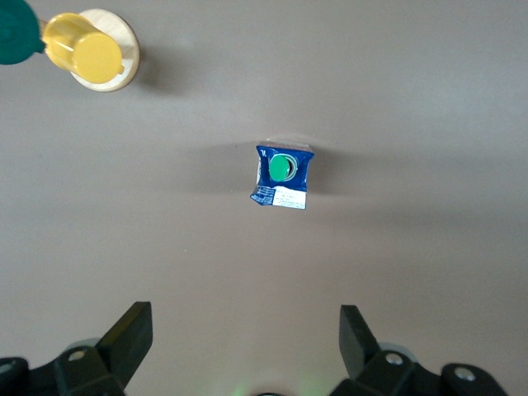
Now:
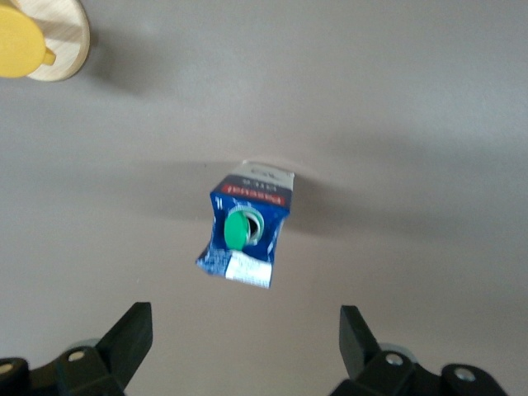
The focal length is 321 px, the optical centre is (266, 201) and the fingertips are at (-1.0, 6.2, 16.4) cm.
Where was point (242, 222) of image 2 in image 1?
[284, 160]
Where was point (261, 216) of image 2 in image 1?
[294, 159]
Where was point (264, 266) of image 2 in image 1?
[300, 194]
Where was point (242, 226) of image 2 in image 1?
[284, 162]
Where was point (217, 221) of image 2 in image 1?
[262, 165]
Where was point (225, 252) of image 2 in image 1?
[271, 188]
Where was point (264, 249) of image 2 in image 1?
[299, 183]
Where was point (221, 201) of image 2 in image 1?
[264, 151]
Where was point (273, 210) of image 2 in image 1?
[302, 154]
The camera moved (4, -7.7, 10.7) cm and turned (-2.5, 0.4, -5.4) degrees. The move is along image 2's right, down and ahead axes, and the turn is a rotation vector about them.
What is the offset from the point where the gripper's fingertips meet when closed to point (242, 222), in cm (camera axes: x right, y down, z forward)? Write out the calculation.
Match in image 1: (284, 160)
Lens distortion: small
Without the rotation = (284, 160) rotated by (2.5, -0.4, 5.4) degrees = (286, 148)
Disparity in y = 148 − 222 = -74 px
Pixels from centre = 148 − 201 = -53 px
Depth = (focal length × move down − pixels from centre × move ahead) / disparity = (321 × (-7.7) − (-53) × 10.7) / (-74) = (-2471.7 − (-567.1)) / (-74) = -1904.6 / (-74) = 25.7 cm
Right of the camera = (x − centre x) × depth / focal length = (242 − 266) × 25.7 / 321 = -1.9 cm
Down from the camera = (y − centre y) × depth / focal length = (222 − 201) × 25.7 / 321 = 1.7 cm
Offset = (right, down, depth) − fingertips = (-1.9, 1.7, 25.7) − (-1.0, 6.2, 16.4) = (-0.9, -4.5, 9.3) cm
Between the fingers? no
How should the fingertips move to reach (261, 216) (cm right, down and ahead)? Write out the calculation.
Match in image 1: (294, 159)
Lens distortion: small
Without the rotation = (294, 159) rotated by (2.5, -0.4, 5.4) degrees = (296, 147)
Disparity in y = 147 − 216 = -69 px
Pixels from centre = 147 − 201 = -54 px
Depth = (focal length × move down − pixels from centre × move ahead) / disparity = (321 × (-7.7) − (-54) × 10.7) / (-69) = (-2471.7 − (-577.8)) / (-69) = -1893.9 / (-69) = 27.4 cm
Right of the camera = (x − centre x) × depth / focal length = (261 − 266) × 27.4 / 321 = -0.4 cm
Down from the camera = (y − centre y) × depth / focal length = (216 − 201) × 27.4 / 321 = 1.3 cm
Offset = (right, down, depth) − fingertips = (-0.4, 1.3, 27.4) − (-1.0, 6.2, 16.4) = (0.6, -4.9, 11.0) cm
Between the fingers? no
